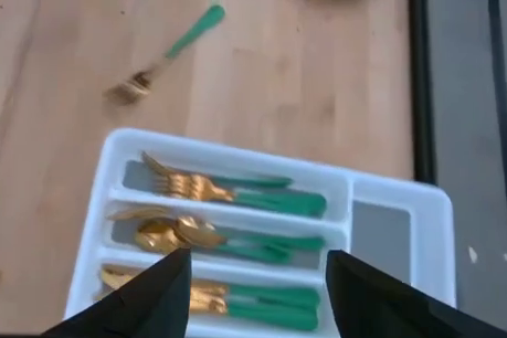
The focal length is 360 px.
Query: Is it an upward or downward move in the gripper's image to point at the smooth green handle @ (293, 318)?
Result: down
Query: lateral offset of the smooth green handle @ (293, 318) from the gripper fingers, in cm?
Result: right by 5.8
Query: How far does the arm still need to advance before the fingertips are even with the smooth green handle @ (293, 318), in cm? Digits only.
Result: 21.2
